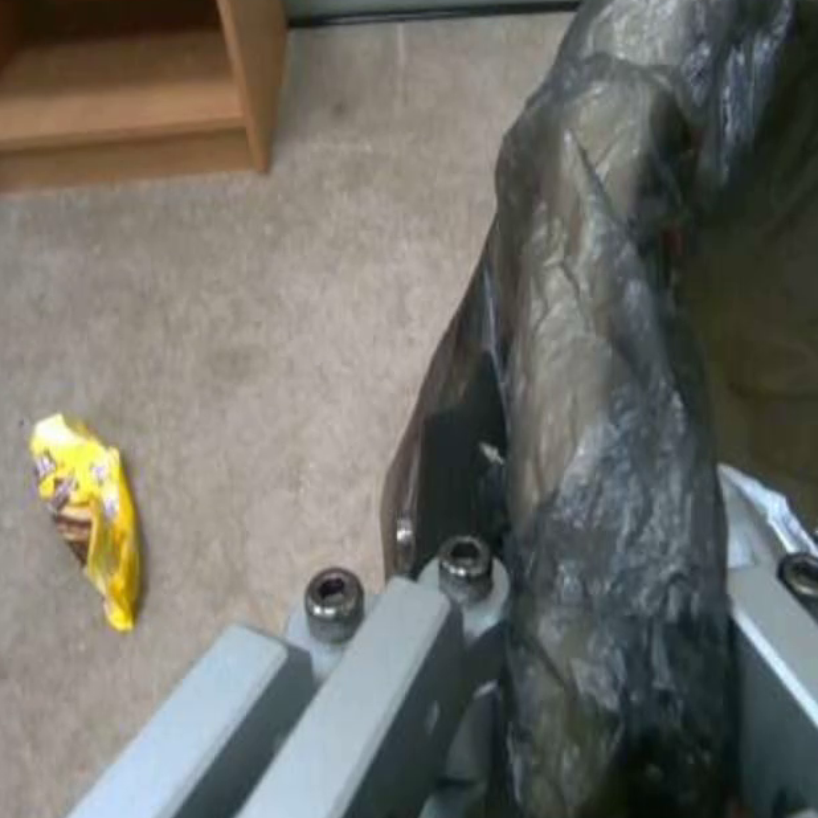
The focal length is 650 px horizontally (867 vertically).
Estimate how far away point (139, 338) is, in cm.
73.4
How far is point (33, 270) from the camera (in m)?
0.799
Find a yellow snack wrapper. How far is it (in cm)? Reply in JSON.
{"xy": [81, 483], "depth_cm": 60.2}
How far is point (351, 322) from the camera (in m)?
0.730
